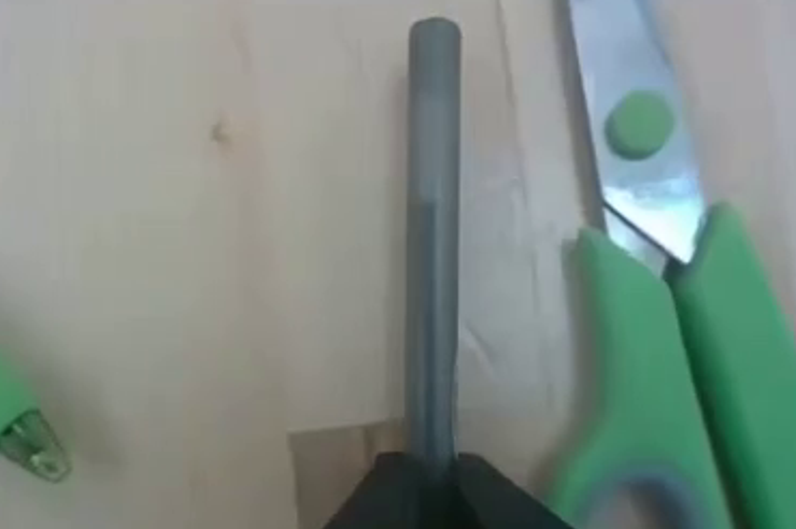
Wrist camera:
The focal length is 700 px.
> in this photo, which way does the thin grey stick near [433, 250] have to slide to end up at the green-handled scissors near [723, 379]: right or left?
Right
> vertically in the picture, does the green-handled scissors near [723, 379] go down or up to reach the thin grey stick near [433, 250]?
Up
